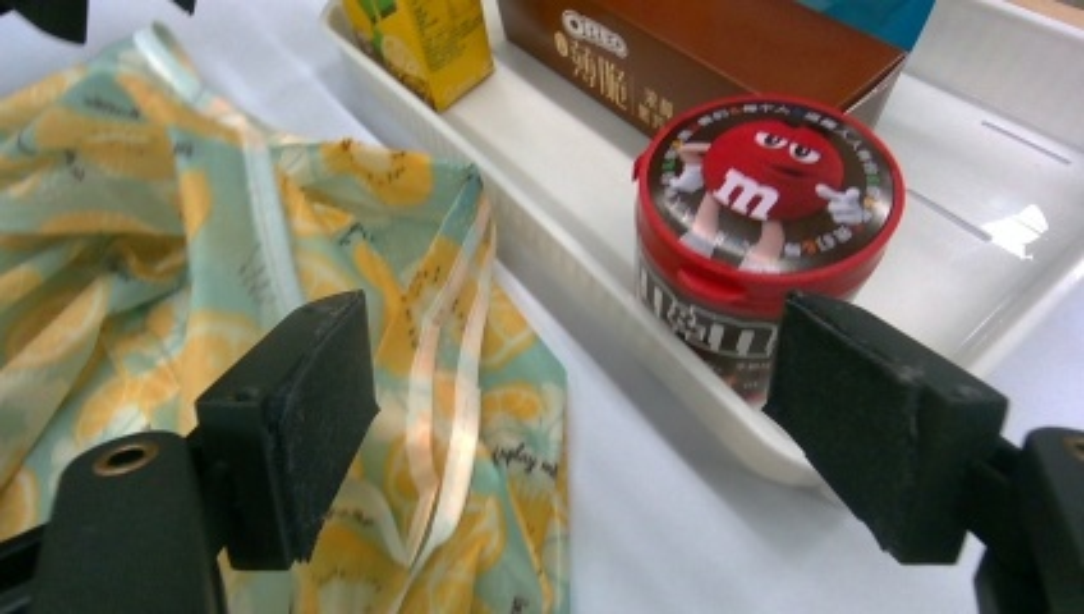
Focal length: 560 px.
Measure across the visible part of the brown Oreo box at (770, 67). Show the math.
Actual size: about 15.3 cm
Endpoints: (550, 67), (901, 67)
Size in the image = 901 - 550 = 351 px
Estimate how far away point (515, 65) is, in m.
0.295
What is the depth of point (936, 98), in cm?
24.7
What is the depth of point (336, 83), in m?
0.311
